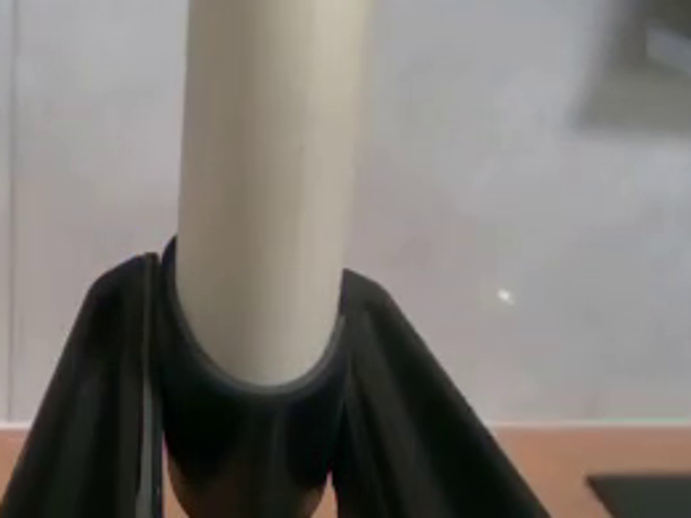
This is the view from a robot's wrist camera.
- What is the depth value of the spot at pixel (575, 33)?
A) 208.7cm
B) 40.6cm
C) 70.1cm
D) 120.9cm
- C)
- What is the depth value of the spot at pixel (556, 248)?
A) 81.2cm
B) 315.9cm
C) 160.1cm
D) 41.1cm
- A)
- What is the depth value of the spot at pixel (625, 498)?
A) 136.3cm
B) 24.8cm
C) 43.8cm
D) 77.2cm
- D)
